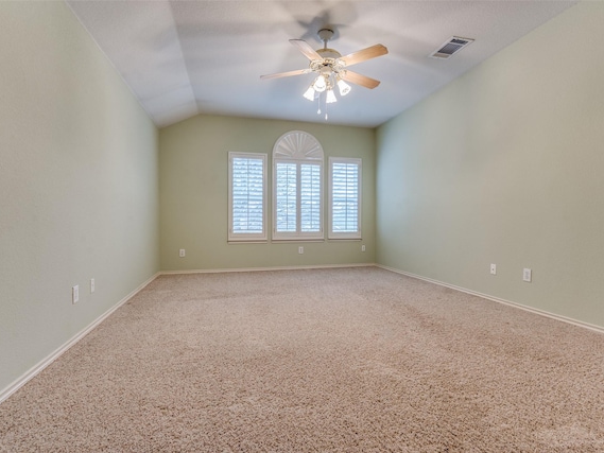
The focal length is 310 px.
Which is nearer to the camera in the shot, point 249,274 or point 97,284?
point 97,284

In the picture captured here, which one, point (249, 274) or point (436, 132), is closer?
point (436, 132)

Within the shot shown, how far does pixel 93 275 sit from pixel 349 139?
14.9 ft

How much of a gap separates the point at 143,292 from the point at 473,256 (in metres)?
3.96

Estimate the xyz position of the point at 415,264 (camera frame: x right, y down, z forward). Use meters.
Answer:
(1.73, 0.58, 4.60)

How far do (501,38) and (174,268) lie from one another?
523 cm

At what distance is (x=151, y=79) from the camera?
3.50 m

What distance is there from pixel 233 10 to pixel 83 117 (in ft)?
4.77

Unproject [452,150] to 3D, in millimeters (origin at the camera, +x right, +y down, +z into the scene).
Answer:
(1921, -972, 3833)

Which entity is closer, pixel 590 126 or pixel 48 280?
pixel 48 280

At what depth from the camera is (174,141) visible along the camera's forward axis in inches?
201

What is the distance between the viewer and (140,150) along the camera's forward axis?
161 inches

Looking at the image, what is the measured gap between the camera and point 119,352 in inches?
82.0

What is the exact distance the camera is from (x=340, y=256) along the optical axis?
571 centimetres

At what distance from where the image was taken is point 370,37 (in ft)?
9.49

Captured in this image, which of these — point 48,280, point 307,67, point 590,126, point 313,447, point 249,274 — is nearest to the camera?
point 313,447

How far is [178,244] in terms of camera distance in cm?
514

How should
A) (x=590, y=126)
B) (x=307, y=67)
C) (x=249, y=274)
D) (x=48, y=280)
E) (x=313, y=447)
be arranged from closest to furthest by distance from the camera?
(x=313, y=447)
(x=48, y=280)
(x=590, y=126)
(x=307, y=67)
(x=249, y=274)

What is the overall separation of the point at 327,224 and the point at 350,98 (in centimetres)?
221

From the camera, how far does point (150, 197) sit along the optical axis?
454cm

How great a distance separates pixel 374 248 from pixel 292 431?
15.8ft

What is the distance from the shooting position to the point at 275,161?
5.42 metres

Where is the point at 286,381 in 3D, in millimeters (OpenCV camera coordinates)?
(-81, 825, 1649)
